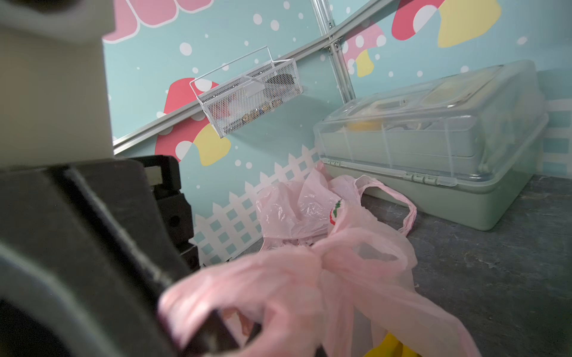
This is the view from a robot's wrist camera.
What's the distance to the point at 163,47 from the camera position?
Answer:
around 52.6 centimeters
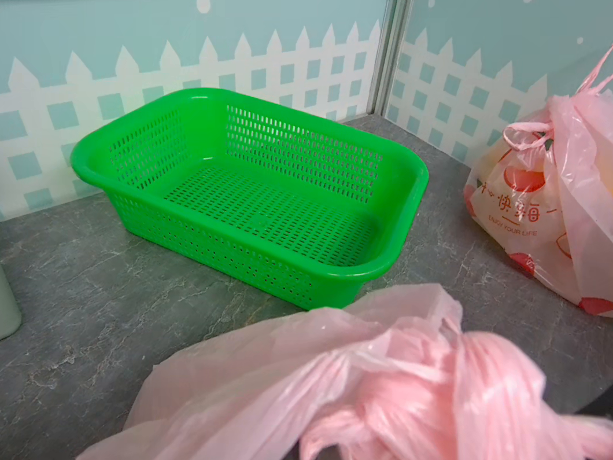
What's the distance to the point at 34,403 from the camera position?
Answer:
around 31.5 centimeters
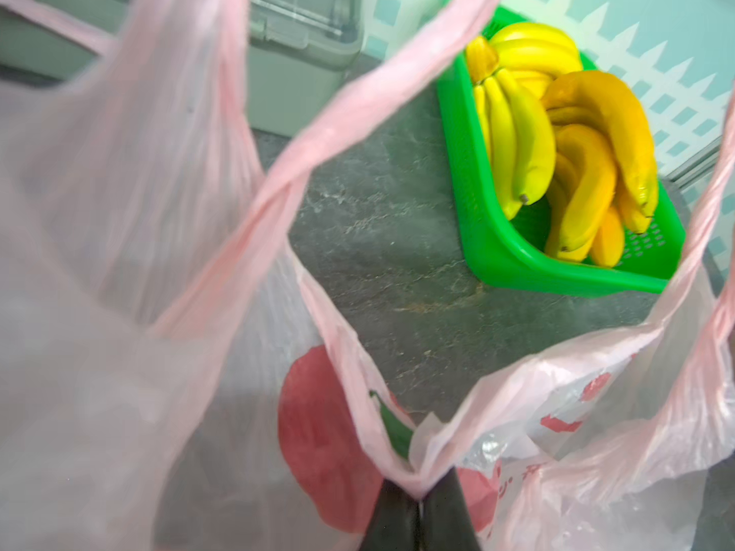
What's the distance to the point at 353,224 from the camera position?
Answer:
around 32.4 centimeters
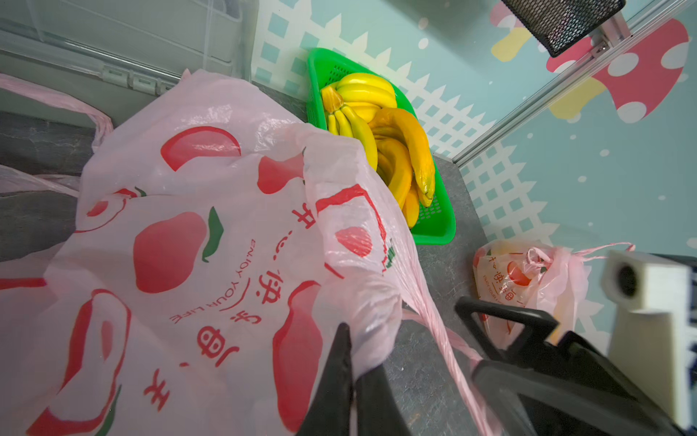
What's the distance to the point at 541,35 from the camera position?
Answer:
around 35.0 centimeters
